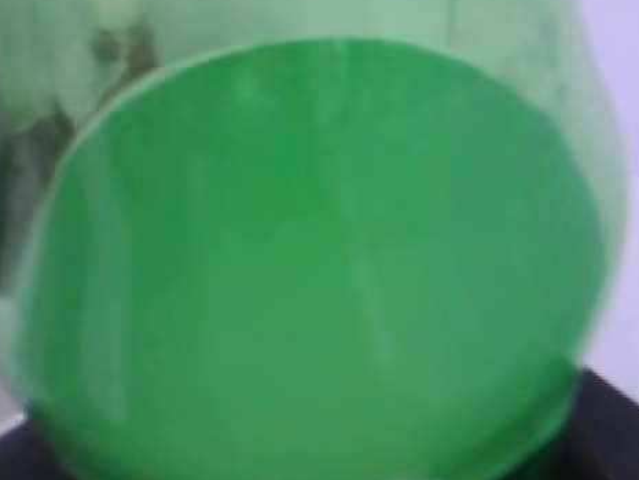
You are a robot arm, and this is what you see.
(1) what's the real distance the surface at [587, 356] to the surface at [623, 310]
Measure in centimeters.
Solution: I'd say 3.7 centimetres.
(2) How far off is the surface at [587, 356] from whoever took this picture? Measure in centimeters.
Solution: Around 32.7 centimetres.
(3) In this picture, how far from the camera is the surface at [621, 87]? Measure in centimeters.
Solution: About 41.6 centimetres from the camera.
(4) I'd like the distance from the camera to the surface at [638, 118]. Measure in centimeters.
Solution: About 42.6 centimetres.
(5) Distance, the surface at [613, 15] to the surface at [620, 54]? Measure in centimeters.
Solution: I'd say 2.6 centimetres.
